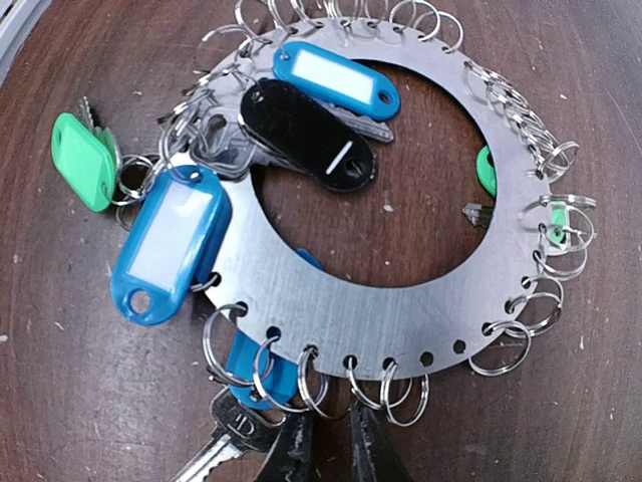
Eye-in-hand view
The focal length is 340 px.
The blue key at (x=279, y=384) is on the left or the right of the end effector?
Left

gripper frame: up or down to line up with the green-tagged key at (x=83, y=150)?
Up

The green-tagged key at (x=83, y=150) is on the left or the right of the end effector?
Left

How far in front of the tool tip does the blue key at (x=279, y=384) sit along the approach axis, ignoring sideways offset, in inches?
0.2 in

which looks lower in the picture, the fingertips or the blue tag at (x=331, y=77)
The fingertips

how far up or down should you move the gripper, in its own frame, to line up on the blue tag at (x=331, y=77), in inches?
Up 3.7 in

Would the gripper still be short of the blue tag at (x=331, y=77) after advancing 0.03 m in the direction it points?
Yes

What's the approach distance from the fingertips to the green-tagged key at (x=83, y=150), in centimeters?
3.2 cm

